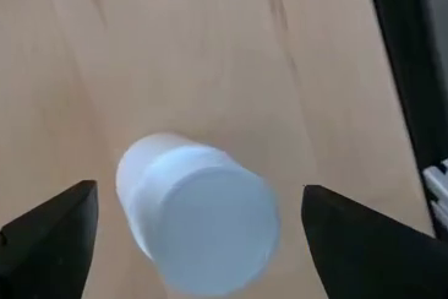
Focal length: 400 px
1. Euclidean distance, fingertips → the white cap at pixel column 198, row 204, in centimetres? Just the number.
0.4
